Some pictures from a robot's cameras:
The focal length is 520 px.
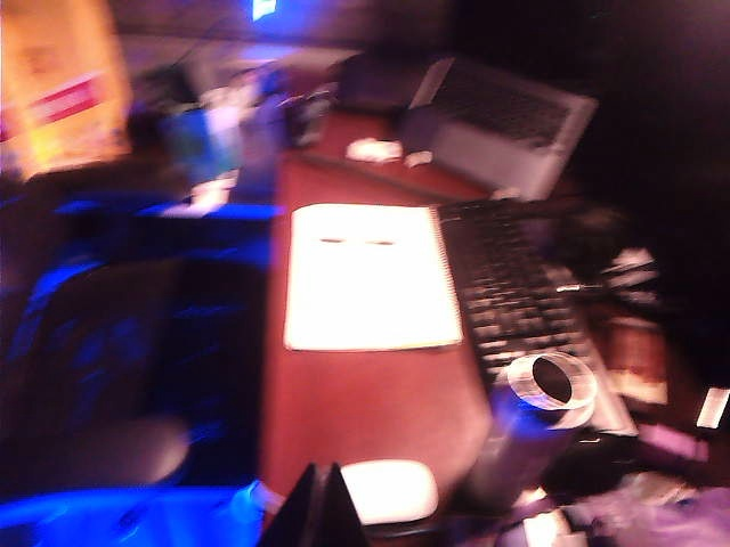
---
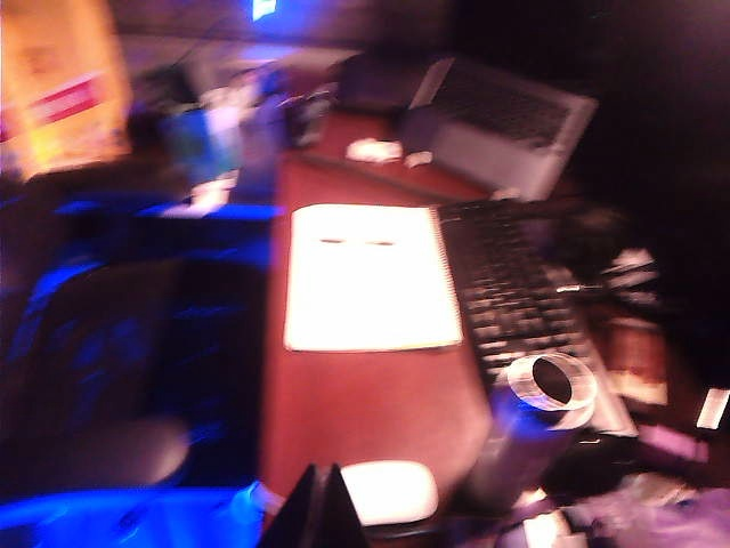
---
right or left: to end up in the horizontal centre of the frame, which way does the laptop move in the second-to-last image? Left.
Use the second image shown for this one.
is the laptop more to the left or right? Right.
